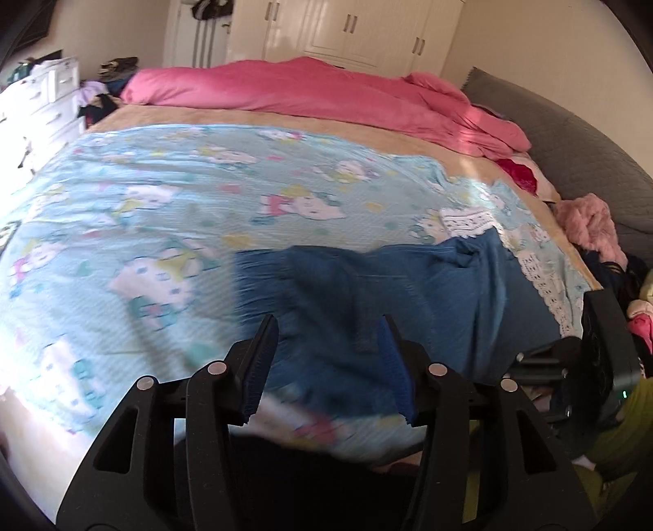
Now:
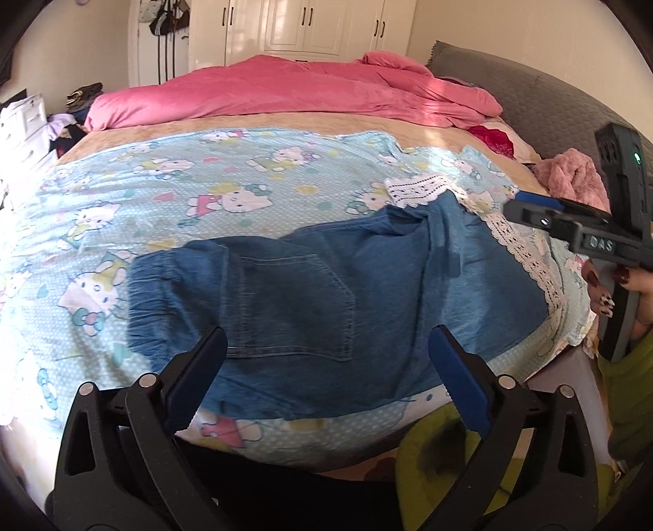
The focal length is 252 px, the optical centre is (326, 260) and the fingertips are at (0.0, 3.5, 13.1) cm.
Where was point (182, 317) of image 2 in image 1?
[306, 318]
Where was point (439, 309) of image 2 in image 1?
[491, 335]
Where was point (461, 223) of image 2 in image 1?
[503, 259]
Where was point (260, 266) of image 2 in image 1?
[363, 280]
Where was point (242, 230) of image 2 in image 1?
[319, 238]
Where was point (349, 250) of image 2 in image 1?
[424, 274]
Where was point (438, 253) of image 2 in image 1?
[488, 285]
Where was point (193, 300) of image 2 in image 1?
[315, 304]
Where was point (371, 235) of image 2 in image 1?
[439, 262]
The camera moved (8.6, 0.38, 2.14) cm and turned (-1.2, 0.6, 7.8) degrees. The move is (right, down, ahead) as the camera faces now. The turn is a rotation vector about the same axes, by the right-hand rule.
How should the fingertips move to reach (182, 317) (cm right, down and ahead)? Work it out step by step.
Same point in image 1: (306, 318)
Lens distortion: too large to triangulate
Depth by eye ≈ 14.4 cm
Right of the camera ≈ -9.5 cm
Down from the camera ≈ 3.7 cm
From the fingertips = (right, down, depth) - fingertips = (-9.5, 3.7, 14.4) - (0.0, 3.5, 13.1) = (-9.5, 0.2, 1.3) cm
If I closed now, would that point be between the fingertips? no
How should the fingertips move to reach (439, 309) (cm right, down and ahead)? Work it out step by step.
Same point in image 1: (491, 335)
Lens distortion: too large to triangulate
Depth by eye ≈ 22.7 cm
Right of the camera ≈ 11.2 cm
Down from the camera ≈ 4.8 cm
From the fingertips = (right, down, depth) - fingertips = (11.2, 4.8, 22.7) - (0.0, 3.5, 13.1) = (11.2, 1.3, 9.6) cm
If I closed now, would that point be between the fingertips? no
